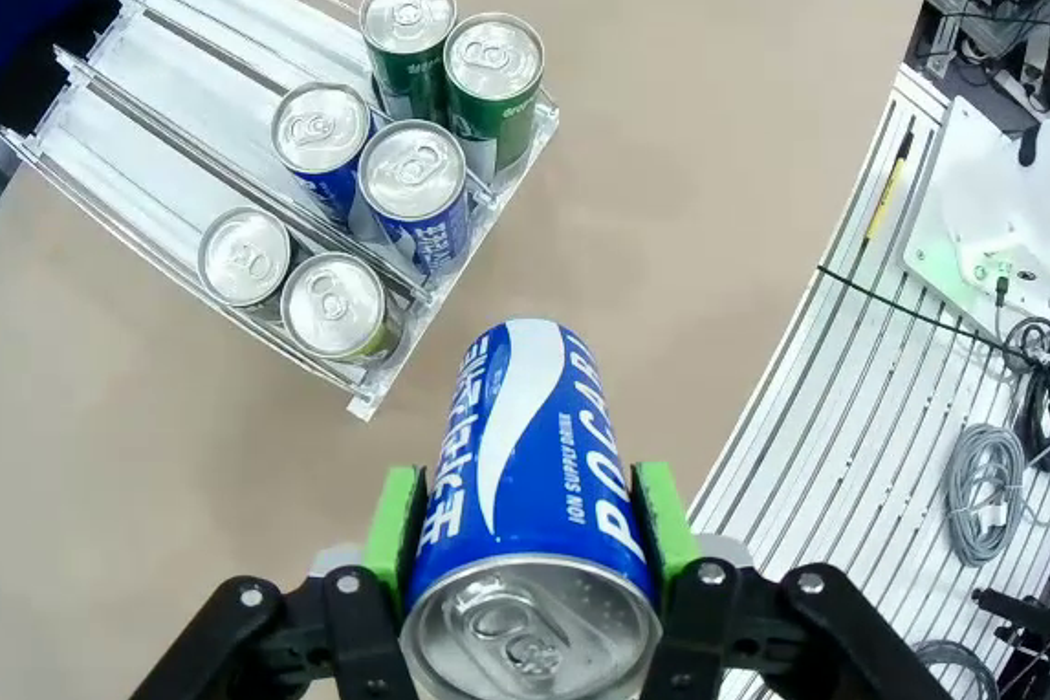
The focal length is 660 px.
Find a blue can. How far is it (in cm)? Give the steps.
Location: (530, 433)
Endpoints: (423, 524), (631, 507)
Size in the image = sqrt((631 - 423)**2 + (524 - 507)**2) = 209 px
True size ~ 4.1 cm
Depth = focal length * true size / size in the image = 660 * 4.1 / 209 = 12.9 cm
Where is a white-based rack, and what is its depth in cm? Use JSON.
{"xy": [145, 87], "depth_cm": 44.7}
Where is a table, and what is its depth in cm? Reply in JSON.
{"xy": [713, 121], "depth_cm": 48.2}
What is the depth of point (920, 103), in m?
0.666
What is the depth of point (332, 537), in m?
0.410
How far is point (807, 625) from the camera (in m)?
0.091
